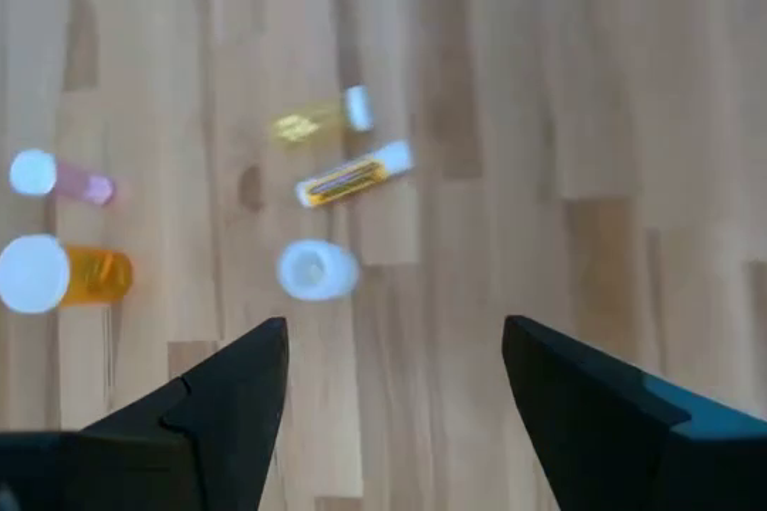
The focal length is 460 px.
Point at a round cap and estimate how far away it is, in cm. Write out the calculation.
Pixel: (33, 261)
Edges: (32, 234), (32, 312)
Size in pixels = 312 − 234 = 78 px
Actual size ≈ 4.5 cm
Distance = focal length × actual size ÷ size in pixels = 460 × 4.5 ÷ 78 = 26.5 cm
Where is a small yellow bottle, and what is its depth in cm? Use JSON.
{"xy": [301, 125], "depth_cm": 30.3}
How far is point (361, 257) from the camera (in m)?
0.295
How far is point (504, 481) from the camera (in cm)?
27.5
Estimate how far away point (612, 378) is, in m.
0.073
